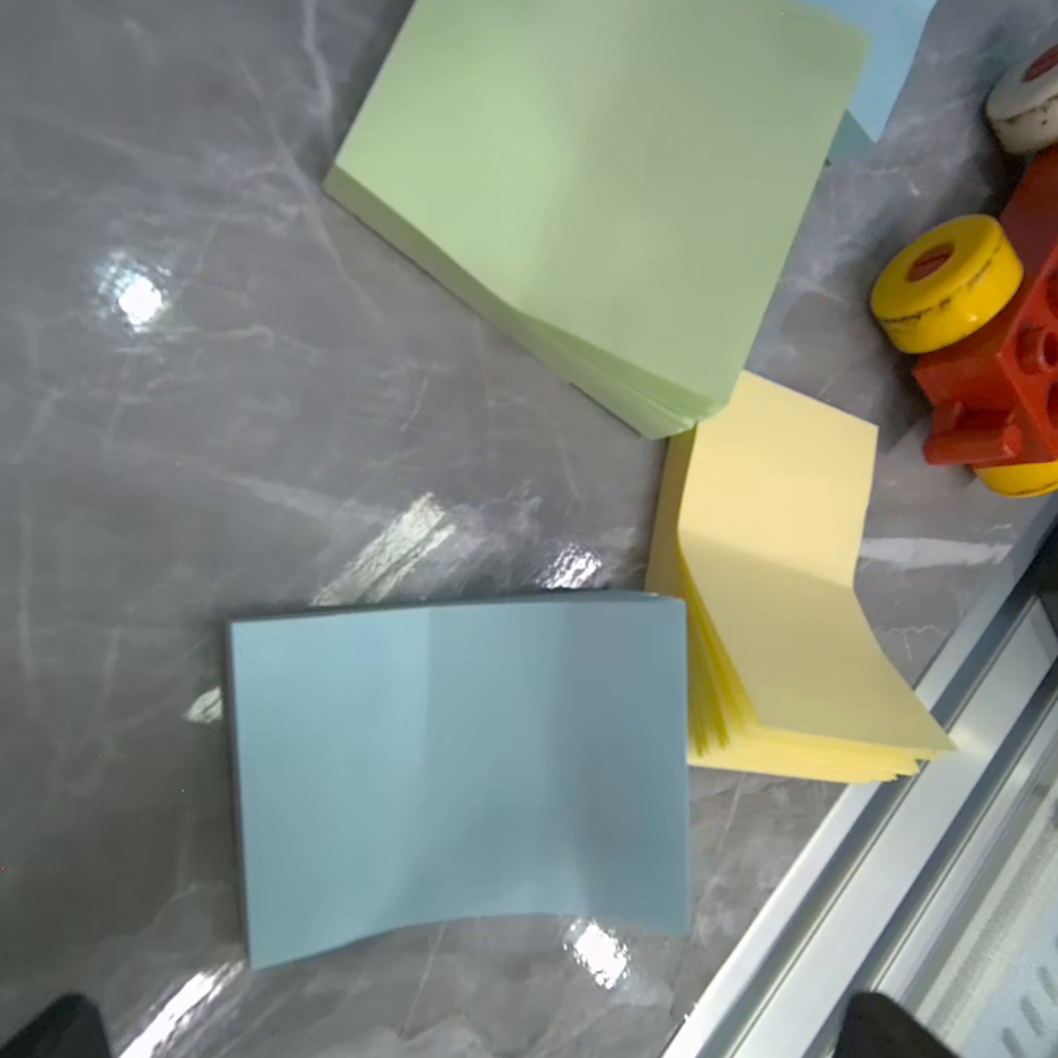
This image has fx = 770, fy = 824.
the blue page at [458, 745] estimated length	74 mm
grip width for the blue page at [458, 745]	52 mm
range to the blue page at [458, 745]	132 mm
